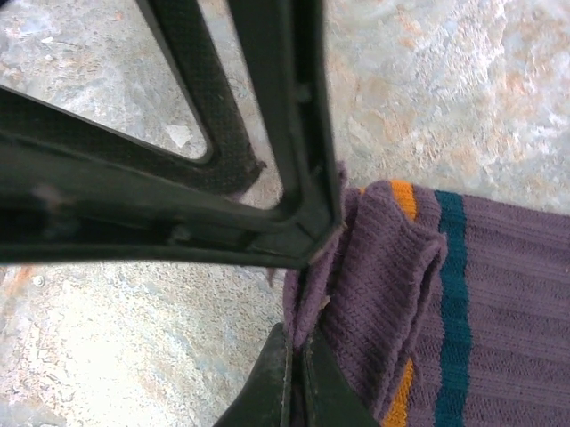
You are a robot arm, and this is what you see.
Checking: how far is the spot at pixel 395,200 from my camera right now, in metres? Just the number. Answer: 0.114
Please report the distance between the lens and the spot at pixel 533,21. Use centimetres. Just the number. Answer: 16.6
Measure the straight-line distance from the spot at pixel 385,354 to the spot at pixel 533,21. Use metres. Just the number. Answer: 0.175
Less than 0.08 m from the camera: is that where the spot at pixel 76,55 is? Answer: No
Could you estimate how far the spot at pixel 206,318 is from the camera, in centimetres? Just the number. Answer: 12.0
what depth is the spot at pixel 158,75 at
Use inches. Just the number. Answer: 5.9
